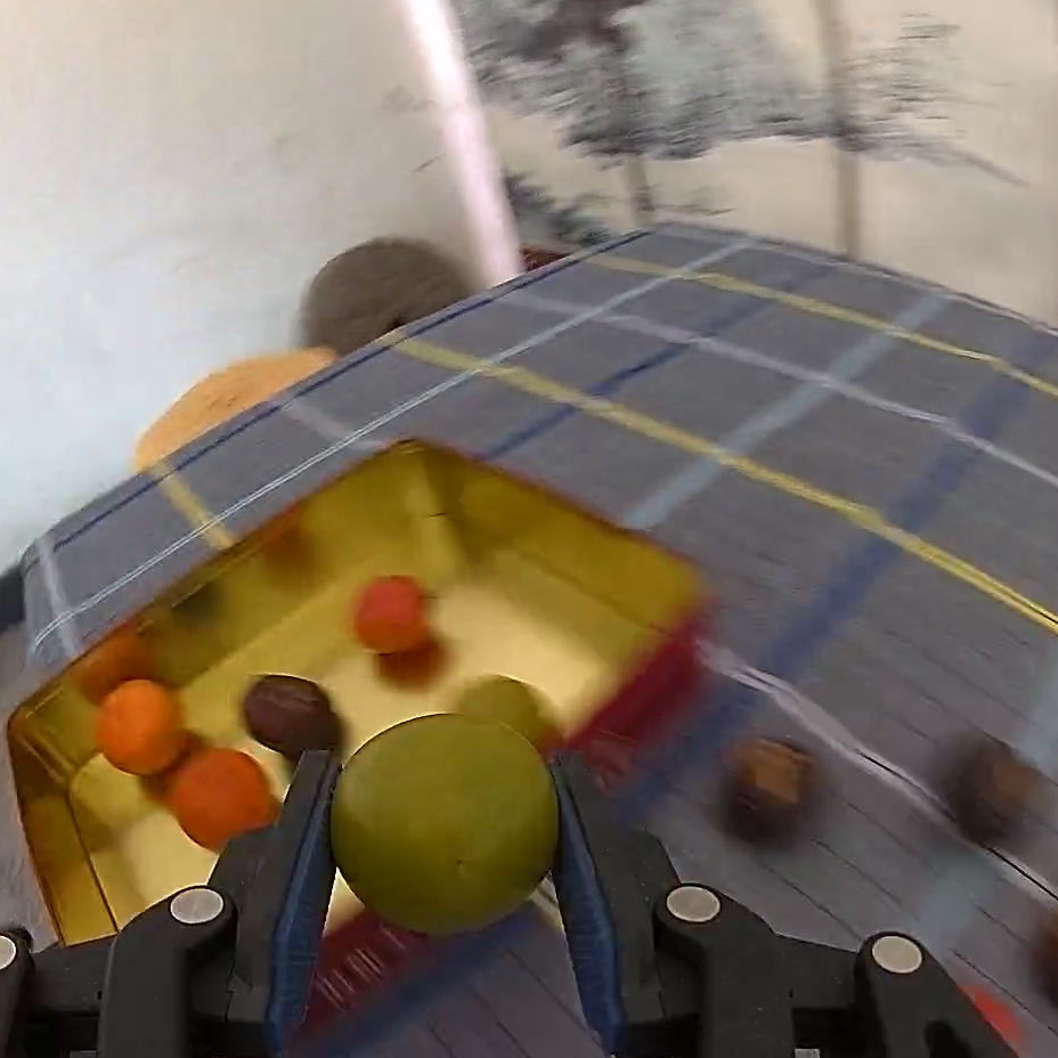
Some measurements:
(1) distance from camera to the dark brown fruit at (x=290, y=715)? In mm, please.
Solution: 256 mm
(2) What's the spatial distance between the green fruit at (x=442, y=807) and the orange at (x=138, y=715)? In mm, please.
Solution: 209 mm
(3) will need to grip the green fruit at (x=442, y=807), how wide is it
In mm, please.
Solution: 34 mm
(4) I want to know how far the orange at (x=138, y=715) is from the camera. In mm, please.
Solution: 265 mm
